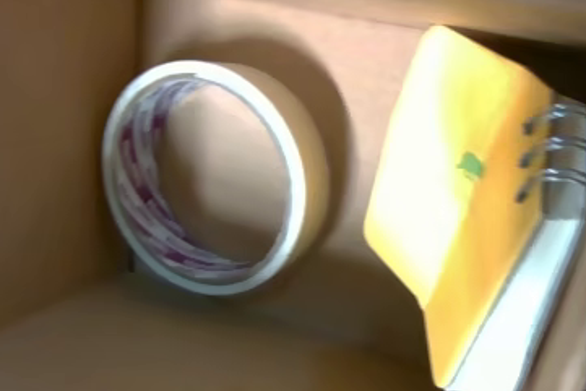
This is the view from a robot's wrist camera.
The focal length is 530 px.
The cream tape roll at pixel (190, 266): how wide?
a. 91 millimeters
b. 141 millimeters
a
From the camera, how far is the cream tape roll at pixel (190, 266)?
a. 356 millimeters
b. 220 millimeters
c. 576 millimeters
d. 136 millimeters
b
